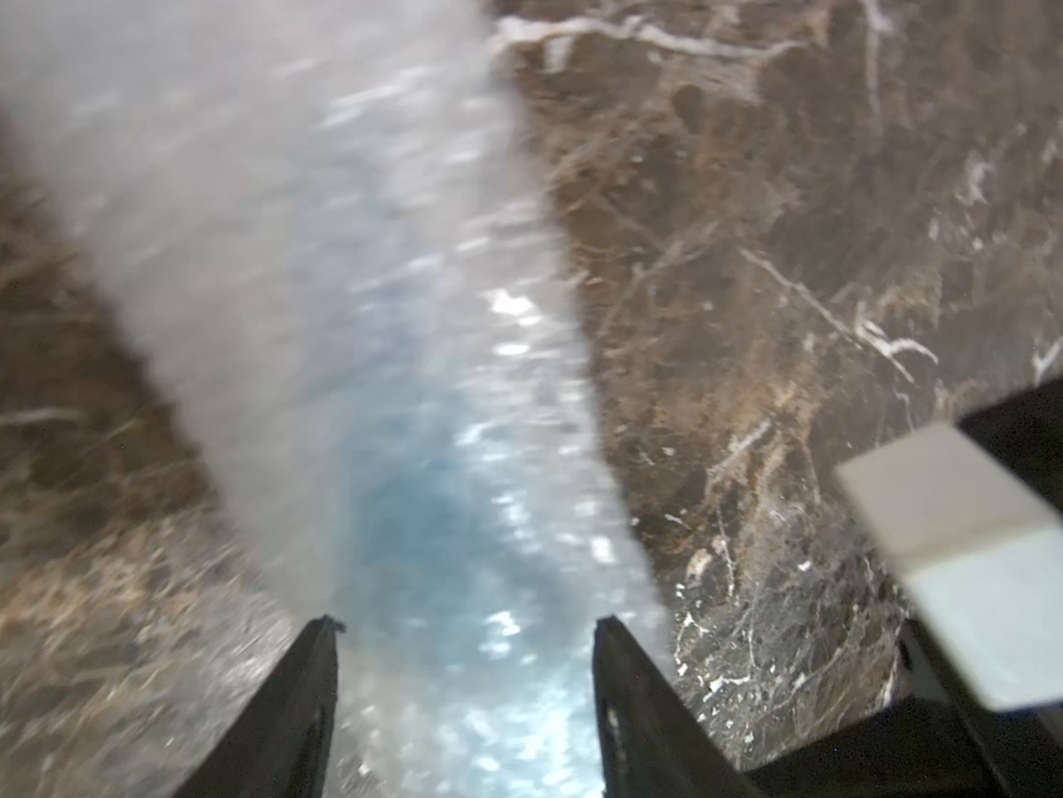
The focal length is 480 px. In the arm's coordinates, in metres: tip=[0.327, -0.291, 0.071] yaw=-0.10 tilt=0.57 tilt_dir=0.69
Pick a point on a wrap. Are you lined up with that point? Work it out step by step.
Wrap: pixel (421, 509)
Where the gripper would land: (385, 536)
Error right in the picture ≈ 0.012 m
Error up in the picture ≈ 0.006 m
Picture right, in the arm's axes = (cos(yaw), sin(yaw)) = (cos(-0.10), sin(-0.10)) = (0.995, -0.100)
Picture up, in the arm's axes = (-sin(yaw), cos(yaw)) = (0.100, 0.995)
Move = error right × picture right + error up × picture up = 0.012 × (0.995, -0.100) + 0.006 × (0.100, 0.995) = (0.013, 0.005) m
Target = tip + move = (0.327, -0.291) + (0.013, 0.005) = (0.340, -0.286) m
Length of the move = √(0.013² + 0.005²) = 0.014 m
Lined up (within 0.02 m)? 0.014 < 0.02, so yes
